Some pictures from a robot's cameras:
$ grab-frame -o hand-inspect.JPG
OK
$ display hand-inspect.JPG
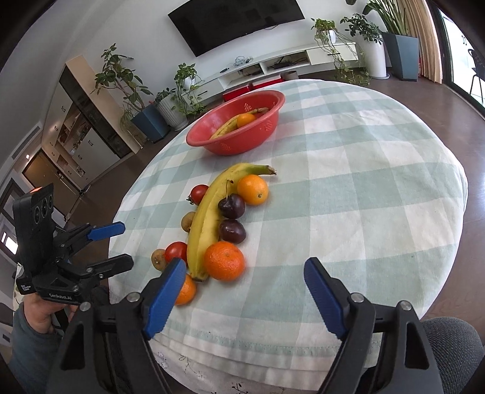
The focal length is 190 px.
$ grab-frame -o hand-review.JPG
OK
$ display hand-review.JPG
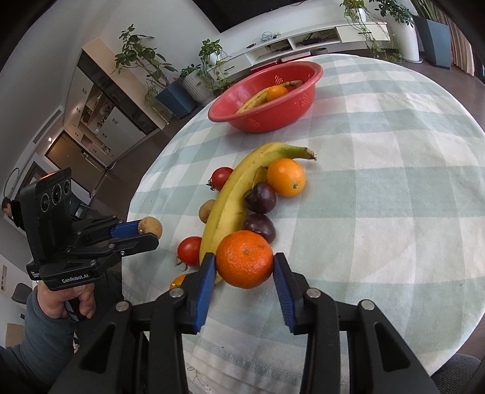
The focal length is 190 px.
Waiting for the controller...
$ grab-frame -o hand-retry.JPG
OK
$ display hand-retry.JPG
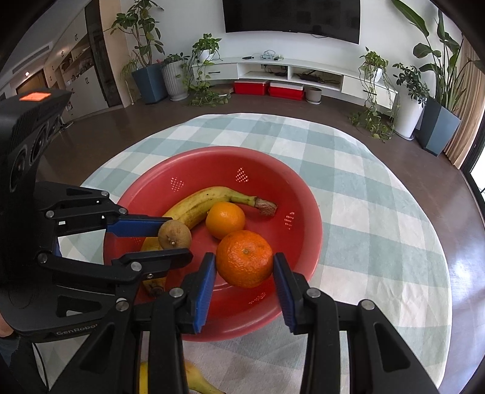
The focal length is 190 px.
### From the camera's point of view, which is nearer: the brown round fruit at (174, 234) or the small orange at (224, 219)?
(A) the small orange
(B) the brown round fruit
(B)

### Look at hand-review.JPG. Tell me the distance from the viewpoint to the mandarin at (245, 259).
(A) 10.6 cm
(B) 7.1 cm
(A)

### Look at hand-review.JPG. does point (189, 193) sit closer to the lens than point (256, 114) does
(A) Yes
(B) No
(B)

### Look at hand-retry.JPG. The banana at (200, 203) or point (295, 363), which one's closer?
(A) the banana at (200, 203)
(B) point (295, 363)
(B)

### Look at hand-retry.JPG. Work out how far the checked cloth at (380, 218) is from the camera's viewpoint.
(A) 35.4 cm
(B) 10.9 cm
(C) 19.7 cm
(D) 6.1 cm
(C)

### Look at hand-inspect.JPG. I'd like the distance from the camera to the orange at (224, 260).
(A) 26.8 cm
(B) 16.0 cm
(B)

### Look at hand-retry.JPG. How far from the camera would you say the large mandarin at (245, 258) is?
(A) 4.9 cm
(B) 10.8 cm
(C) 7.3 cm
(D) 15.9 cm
(B)

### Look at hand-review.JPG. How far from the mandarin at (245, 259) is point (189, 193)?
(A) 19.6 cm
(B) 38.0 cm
(A)

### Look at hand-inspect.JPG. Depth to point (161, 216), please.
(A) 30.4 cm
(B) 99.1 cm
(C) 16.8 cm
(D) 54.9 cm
(A)

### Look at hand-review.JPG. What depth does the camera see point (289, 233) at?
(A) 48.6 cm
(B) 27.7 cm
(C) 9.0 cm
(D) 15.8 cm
(D)

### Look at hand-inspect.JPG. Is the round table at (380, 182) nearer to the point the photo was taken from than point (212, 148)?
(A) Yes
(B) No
(A)

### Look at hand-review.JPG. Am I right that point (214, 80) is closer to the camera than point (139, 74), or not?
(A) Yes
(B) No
(A)

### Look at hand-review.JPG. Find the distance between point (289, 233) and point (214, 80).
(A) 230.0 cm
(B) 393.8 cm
(A)

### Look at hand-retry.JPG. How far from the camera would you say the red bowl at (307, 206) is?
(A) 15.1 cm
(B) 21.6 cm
(A)

